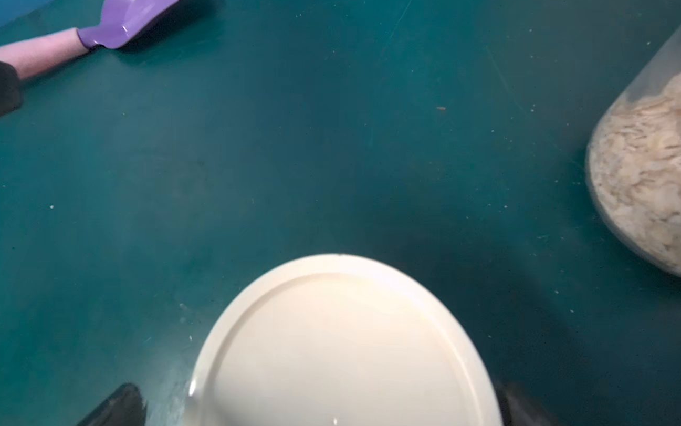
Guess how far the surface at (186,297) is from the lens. 0.182 m
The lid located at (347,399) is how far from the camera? 0.085 m
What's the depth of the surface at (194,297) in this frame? 0.182 m
